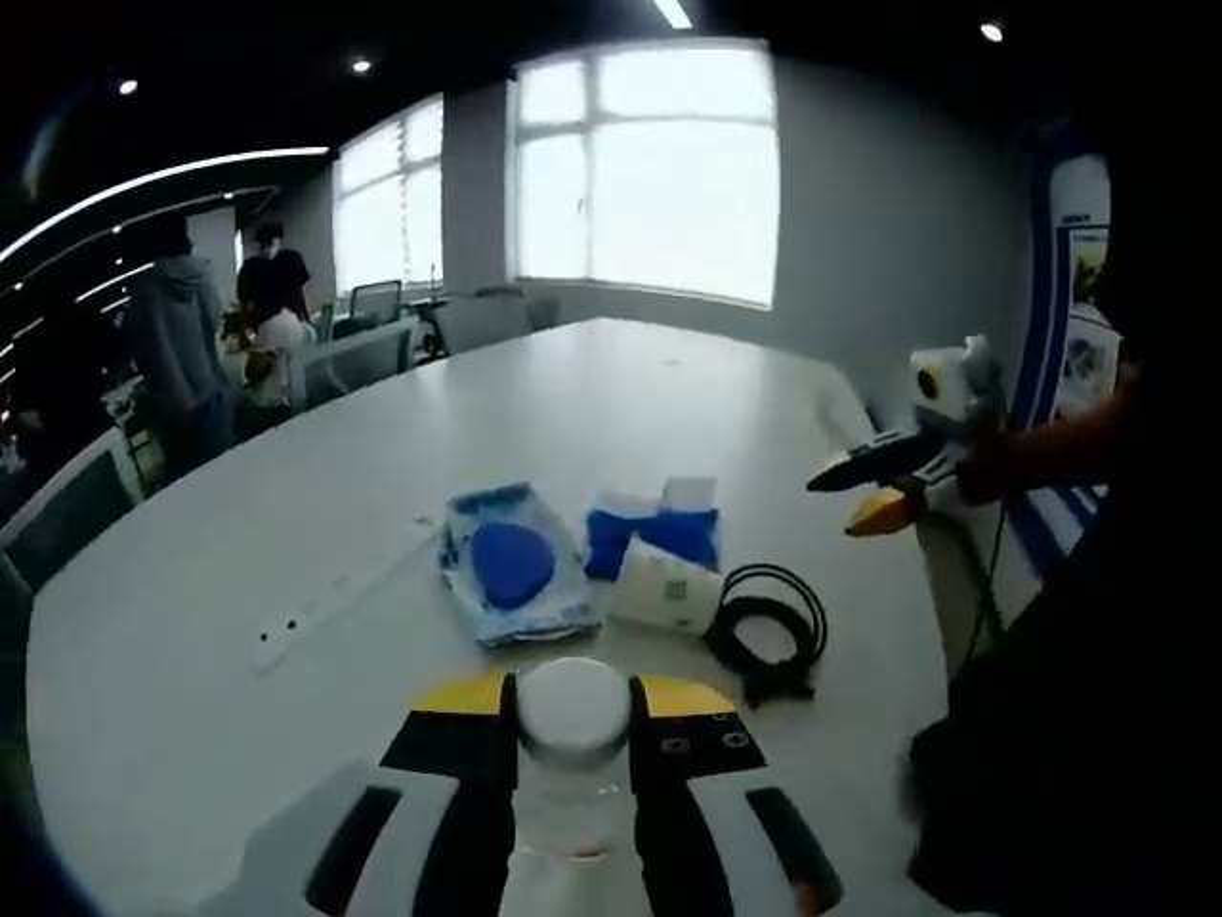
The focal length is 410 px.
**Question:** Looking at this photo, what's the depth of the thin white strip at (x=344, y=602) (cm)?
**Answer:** 34.0 centimeters

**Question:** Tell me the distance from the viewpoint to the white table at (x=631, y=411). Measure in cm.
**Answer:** 74.0 centimeters

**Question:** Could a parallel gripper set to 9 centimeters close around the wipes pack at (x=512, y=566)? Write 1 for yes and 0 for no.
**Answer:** 0

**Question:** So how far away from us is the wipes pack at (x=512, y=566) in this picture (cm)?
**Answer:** 37.9 centimeters

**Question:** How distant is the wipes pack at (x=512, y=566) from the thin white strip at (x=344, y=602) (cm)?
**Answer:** 18.0 centimeters

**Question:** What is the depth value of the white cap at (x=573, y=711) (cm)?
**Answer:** 9.1 centimeters

